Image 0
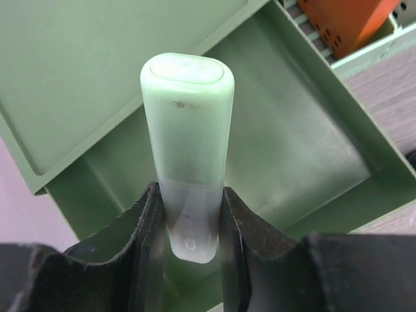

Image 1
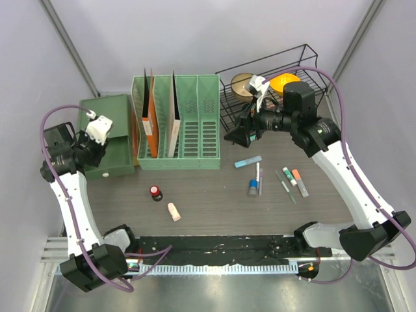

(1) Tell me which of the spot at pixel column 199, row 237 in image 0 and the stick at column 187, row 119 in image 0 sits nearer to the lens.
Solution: The stick at column 187, row 119 in image 0.
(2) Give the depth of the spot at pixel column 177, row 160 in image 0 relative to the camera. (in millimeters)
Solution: 87 mm.
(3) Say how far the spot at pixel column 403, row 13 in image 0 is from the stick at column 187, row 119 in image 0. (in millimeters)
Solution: 309 mm.
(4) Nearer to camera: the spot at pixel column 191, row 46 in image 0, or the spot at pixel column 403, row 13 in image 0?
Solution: The spot at pixel column 191, row 46 in image 0.
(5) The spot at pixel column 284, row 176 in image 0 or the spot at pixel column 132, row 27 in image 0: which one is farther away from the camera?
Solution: The spot at pixel column 284, row 176 in image 0.
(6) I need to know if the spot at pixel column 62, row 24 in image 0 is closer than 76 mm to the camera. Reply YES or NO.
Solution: NO.
